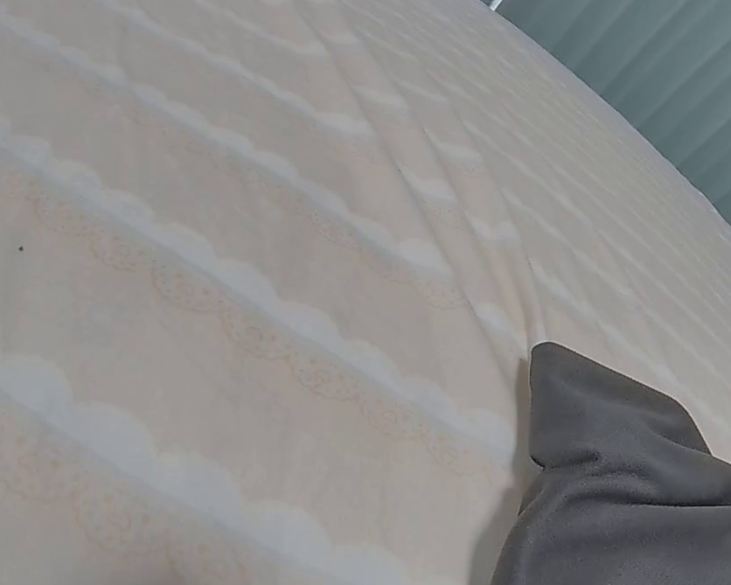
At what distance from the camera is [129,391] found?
5.18 inches

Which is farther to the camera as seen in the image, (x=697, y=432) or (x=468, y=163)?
(x=468, y=163)

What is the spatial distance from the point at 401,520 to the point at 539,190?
334mm

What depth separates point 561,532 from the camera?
132mm

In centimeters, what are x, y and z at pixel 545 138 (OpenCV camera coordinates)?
(20.0, -19.0, 51.1)

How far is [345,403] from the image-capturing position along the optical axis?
0.16 meters

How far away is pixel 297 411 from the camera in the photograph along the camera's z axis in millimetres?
151

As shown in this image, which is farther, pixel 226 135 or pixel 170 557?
pixel 226 135

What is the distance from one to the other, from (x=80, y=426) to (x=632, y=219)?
1.877ft

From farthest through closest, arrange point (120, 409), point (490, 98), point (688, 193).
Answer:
point (688, 193), point (490, 98), point (120, 409)

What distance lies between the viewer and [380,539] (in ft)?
0.42

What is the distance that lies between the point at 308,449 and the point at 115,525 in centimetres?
6.2

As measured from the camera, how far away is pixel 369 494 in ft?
0.46

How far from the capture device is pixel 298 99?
0.29 metres

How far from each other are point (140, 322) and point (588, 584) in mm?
176

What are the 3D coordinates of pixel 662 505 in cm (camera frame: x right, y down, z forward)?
(12.6, 8.8, 15.1)

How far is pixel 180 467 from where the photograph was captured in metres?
0.12

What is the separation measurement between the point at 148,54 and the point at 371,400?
9.31 inches

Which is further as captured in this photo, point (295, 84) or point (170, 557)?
point (295, 84)

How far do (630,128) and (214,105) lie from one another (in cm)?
116.8

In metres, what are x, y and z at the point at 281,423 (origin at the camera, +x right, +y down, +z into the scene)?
(-0.028, 0.041, 0.145)

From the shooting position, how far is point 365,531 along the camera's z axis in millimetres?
130

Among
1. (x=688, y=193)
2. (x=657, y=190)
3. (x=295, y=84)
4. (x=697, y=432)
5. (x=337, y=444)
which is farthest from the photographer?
(x=688, y=193)
